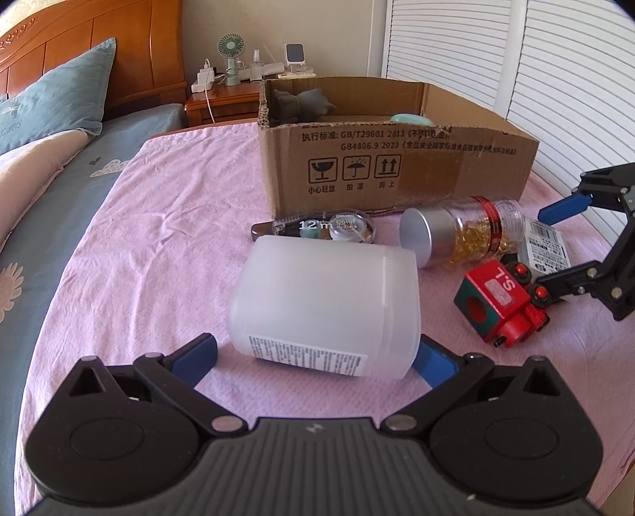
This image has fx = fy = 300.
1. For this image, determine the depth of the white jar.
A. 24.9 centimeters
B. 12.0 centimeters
B
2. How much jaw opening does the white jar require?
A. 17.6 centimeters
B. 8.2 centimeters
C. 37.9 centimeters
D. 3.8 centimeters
B
